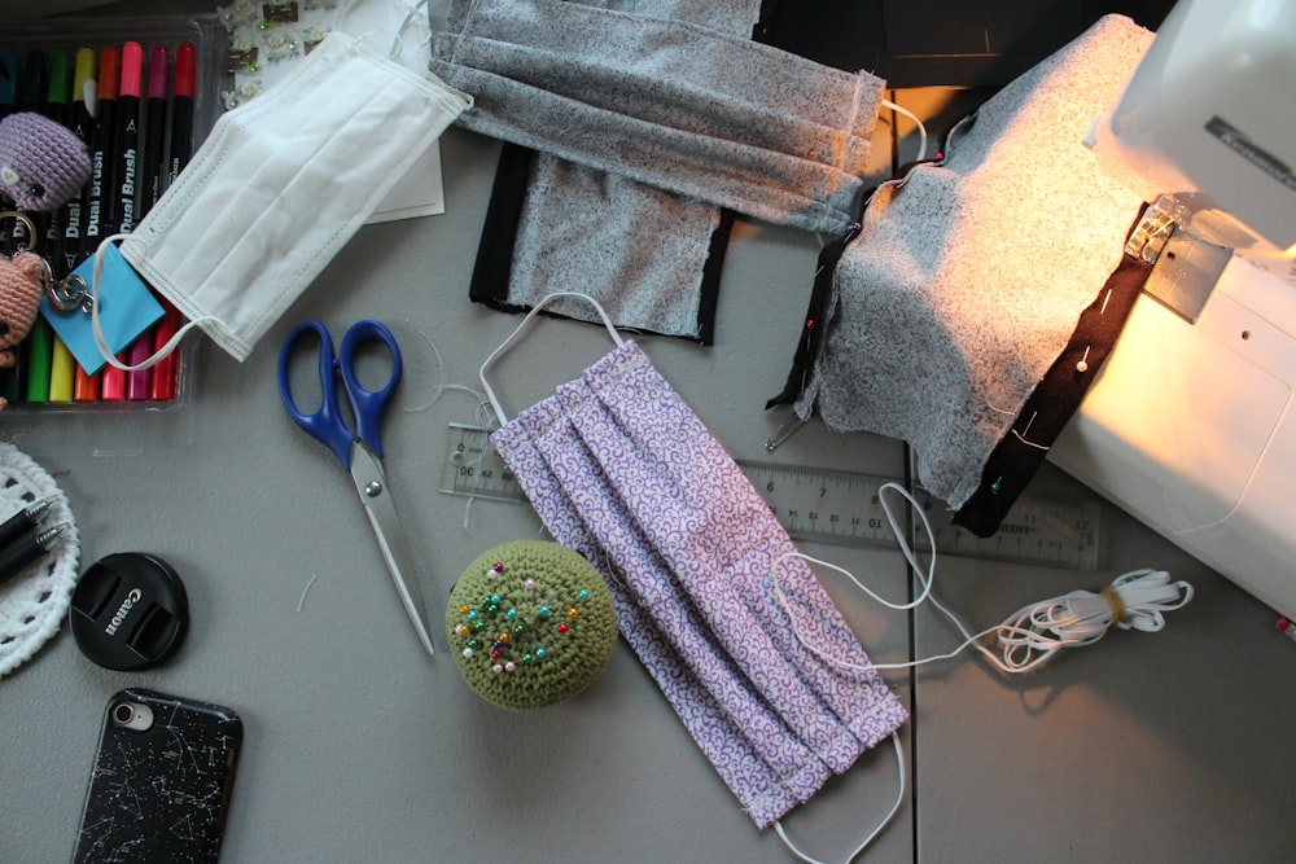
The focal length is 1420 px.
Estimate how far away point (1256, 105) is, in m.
0.478
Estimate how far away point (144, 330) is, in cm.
68.2
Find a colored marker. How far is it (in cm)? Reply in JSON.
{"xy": [174, 170], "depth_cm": 69.4}
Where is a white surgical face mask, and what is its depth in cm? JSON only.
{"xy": [285, 187], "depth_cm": 67.9}
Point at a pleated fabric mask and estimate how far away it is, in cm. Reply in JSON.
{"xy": [700, 580], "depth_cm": 64.9}
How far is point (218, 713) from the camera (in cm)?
65.7
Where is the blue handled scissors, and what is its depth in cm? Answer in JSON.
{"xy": [359, 442], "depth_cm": 67.3}
